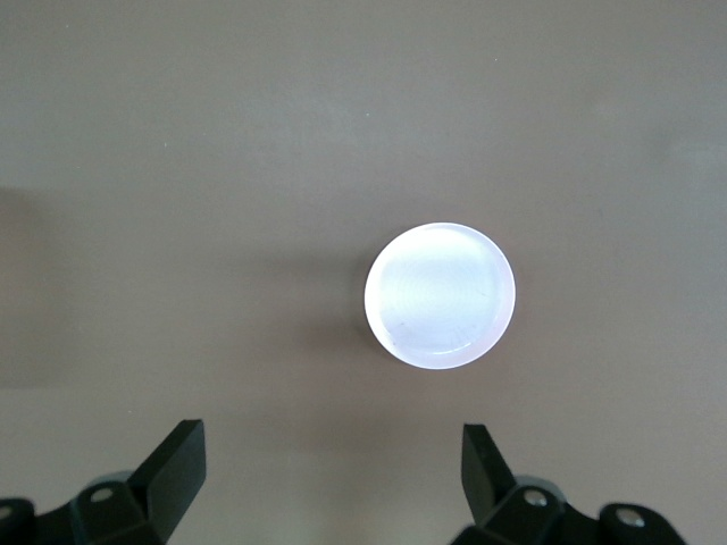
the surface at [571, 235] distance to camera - 54.9 centimeters
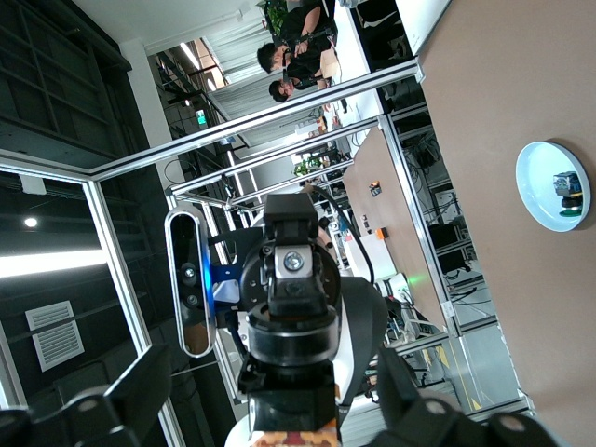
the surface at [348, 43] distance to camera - 203.4 centimeters
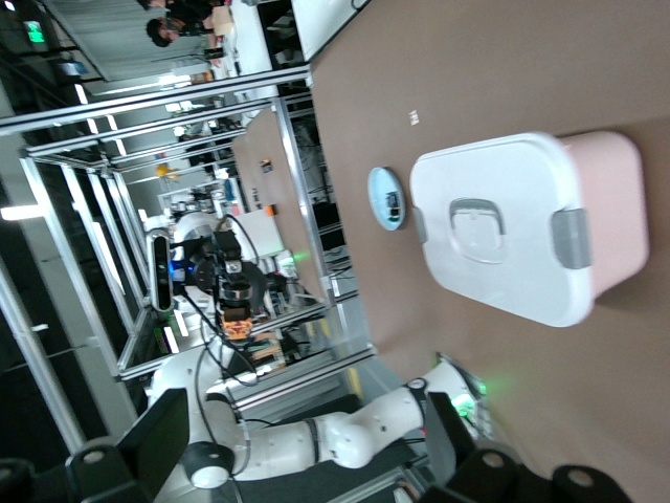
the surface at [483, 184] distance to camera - 53.3 centimeters
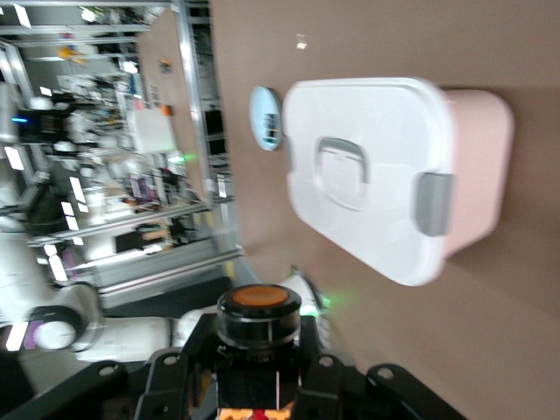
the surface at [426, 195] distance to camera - 33.8 centimeters
